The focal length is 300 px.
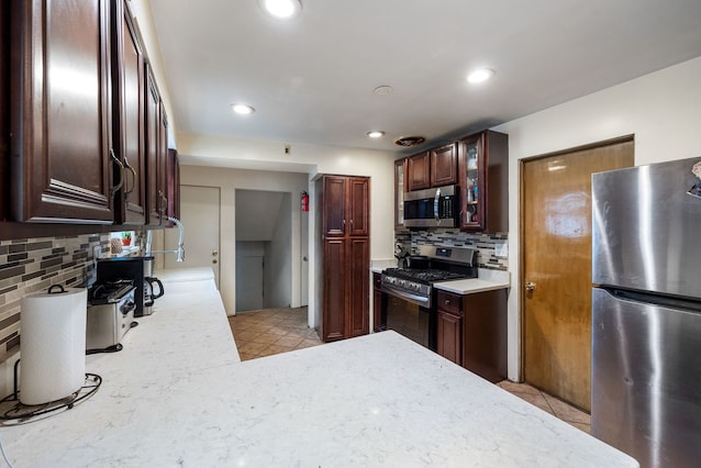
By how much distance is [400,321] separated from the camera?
3104mm

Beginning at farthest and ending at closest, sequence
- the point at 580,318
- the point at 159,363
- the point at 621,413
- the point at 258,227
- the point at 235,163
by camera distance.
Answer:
the point at 258,227 → the point at 235,163 → the point at 580,318 → the point at 621,413 → the point at 159,363

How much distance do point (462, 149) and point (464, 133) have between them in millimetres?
374

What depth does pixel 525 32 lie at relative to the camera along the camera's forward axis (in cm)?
145

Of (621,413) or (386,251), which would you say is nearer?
(621,413)

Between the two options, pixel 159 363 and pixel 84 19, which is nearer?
pixel 84 19

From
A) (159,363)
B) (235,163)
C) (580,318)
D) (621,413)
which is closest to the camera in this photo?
(159,363)

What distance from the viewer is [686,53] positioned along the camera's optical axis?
160cm

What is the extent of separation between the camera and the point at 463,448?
664mm

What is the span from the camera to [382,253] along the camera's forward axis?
3760 mm

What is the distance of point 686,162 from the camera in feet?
4.14

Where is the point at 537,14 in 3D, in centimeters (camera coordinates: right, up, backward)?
(84, 99, -133)

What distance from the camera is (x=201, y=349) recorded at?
4.11 ft

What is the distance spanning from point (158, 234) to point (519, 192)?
439 centimetres

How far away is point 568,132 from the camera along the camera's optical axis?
2229 mm

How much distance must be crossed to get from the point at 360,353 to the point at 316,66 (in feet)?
5.30

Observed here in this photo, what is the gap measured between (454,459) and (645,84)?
2440 millimetres

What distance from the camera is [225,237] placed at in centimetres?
441

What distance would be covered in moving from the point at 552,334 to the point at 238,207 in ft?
14.8

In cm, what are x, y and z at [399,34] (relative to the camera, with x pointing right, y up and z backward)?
(24, 100, -148)

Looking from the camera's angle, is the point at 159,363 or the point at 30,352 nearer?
the point at 30,352

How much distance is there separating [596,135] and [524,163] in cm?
57

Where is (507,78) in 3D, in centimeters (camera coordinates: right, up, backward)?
(100, 100, -190)
